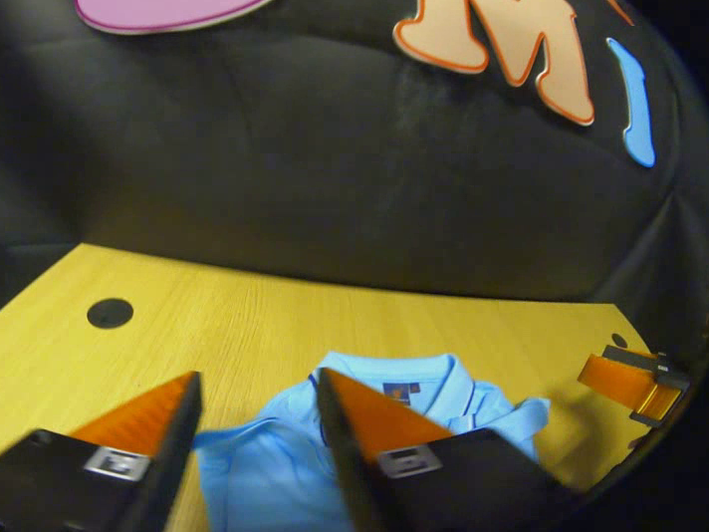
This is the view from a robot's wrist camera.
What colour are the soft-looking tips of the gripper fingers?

The gripper fingertips are orange.

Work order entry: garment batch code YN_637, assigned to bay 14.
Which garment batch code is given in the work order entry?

The garment batch code is YN_637.

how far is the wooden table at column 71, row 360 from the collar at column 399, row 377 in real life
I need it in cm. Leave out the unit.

30.1

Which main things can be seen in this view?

There is a folded or crumpled polo shirt on a wooden table, a black backdrop with colourful letter shapes, and parts of a gripper.

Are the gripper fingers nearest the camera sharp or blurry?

Blurry

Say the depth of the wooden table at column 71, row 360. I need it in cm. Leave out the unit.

18.4

